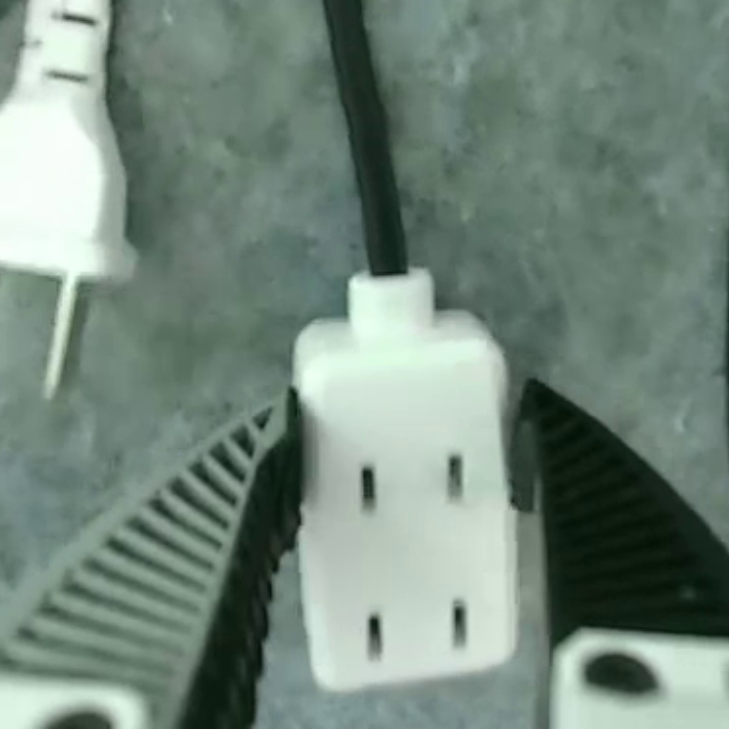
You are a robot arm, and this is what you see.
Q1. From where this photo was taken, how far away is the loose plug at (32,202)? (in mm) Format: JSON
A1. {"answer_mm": 107}

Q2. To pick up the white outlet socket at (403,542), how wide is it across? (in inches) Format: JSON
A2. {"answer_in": 1.1}

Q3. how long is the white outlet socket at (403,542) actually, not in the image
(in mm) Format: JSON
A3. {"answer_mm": 55}

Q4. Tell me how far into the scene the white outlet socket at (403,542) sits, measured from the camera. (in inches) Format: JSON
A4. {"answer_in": 4.6}

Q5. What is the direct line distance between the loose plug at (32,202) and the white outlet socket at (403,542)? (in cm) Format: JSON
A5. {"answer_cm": 6.4}

